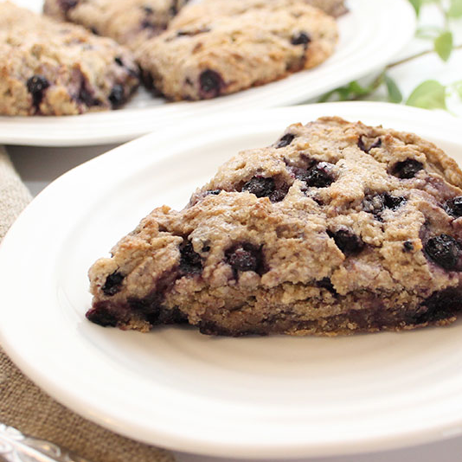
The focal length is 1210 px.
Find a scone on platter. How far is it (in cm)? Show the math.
Pixel: (236, 51)
Edges: (141, 70), (336, 30)
Apparent size = sqrt((336 - 141)**2 + (70 - 30)**2) = 199 px
Real size ~ 7.4 cm
Depth = focal length * real size / apparent size = 1210 * 7.4 / 199 = 45.0 cm
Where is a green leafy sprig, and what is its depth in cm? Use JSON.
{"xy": [420, 1], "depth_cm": 51.5}
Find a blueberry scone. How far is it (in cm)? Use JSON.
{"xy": [318, 242], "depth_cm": 32.1}
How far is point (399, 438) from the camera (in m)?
0.289
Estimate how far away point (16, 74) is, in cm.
42.6
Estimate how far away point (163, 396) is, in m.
0.302
